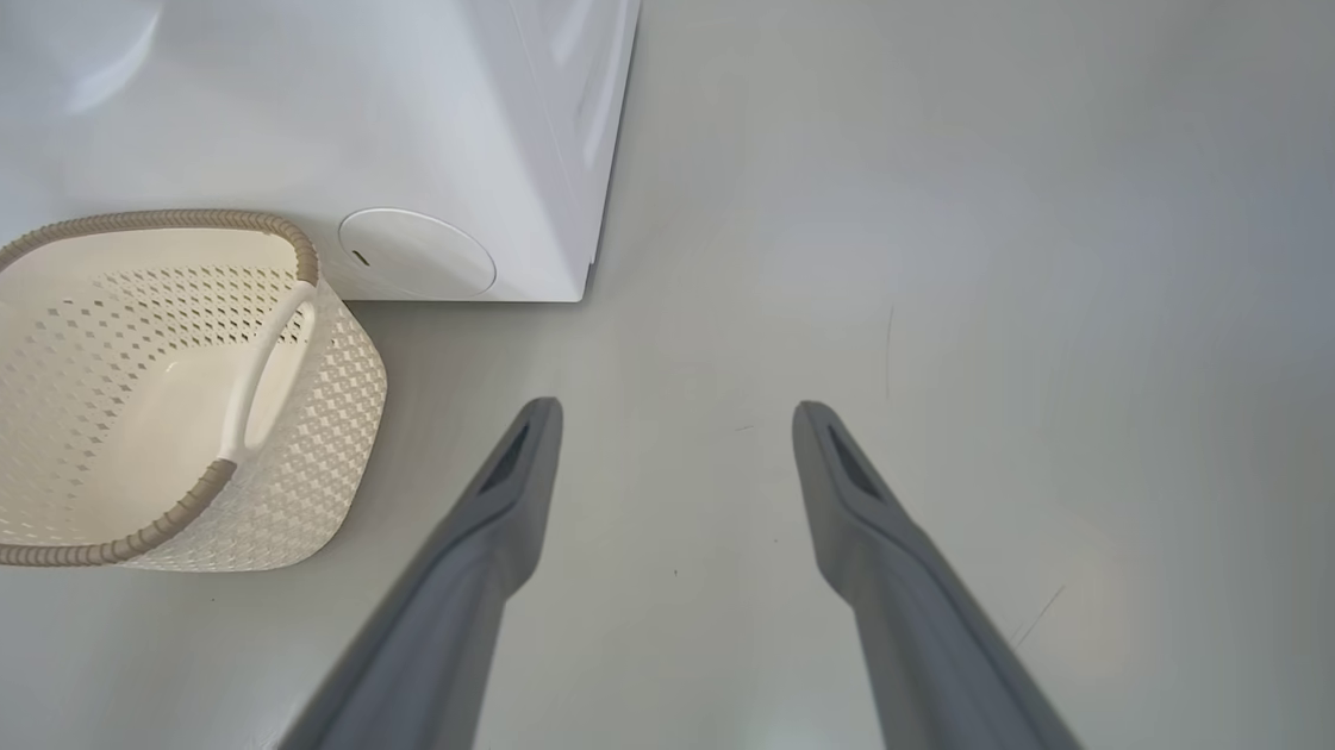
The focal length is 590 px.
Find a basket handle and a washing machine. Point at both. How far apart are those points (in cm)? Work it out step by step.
Basket handle: at (301, 295), depth ≈ 33.4 cm
Washing machine: at (332, 61), depth ≈ 28.1 cm
Offset across the image ≈ 12.2 cm
Depth offset = 33.4 - 28.1 = 5.3 cm
Total distance = √(offset across the image² + depth offset²) = √(12.2² + 5.3²) = 13.3 cm
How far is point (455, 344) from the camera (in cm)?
47.2
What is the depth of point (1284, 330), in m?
0.387
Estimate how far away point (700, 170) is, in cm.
53.3
